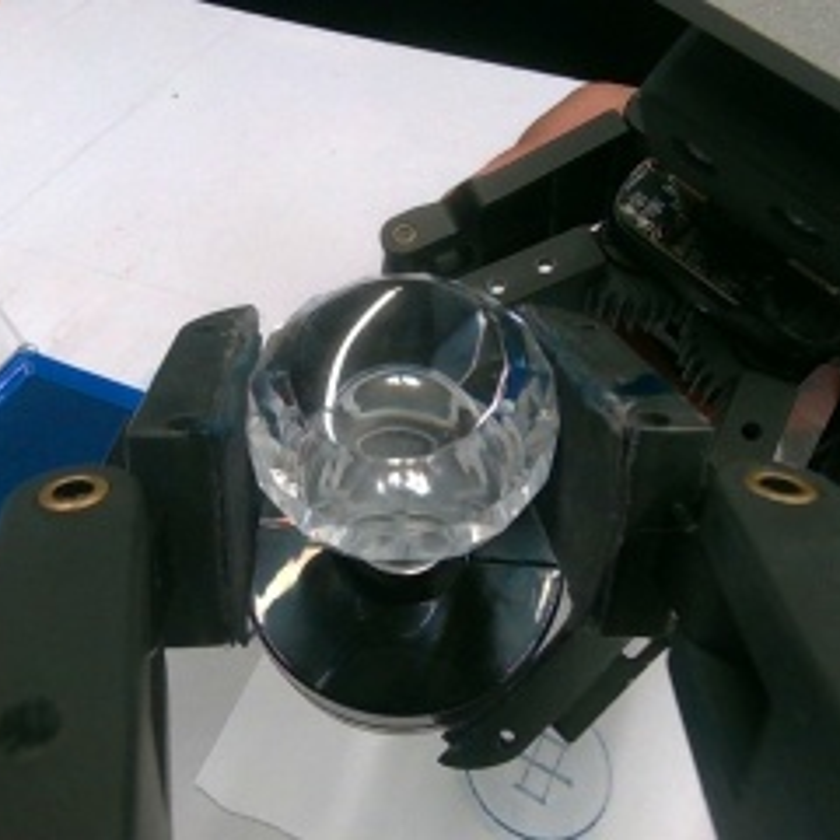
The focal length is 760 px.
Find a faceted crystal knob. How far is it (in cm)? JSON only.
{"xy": [404, 390], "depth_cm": 8.6}
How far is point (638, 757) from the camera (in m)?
0.206
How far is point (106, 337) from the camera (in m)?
0.301
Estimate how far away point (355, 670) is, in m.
0.106
